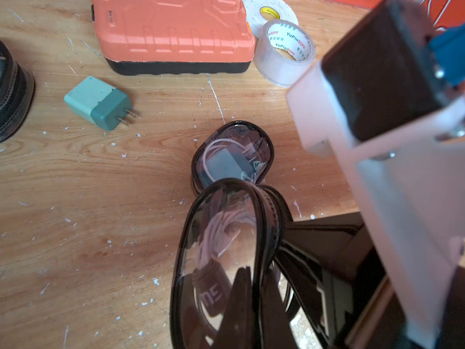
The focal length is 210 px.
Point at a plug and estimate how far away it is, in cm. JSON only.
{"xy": [97, 106], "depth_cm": 21.9}
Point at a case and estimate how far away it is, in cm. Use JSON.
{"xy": [168, 24], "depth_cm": 25.3}
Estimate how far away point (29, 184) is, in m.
0.198
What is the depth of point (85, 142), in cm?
22.7
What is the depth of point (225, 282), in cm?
11.5
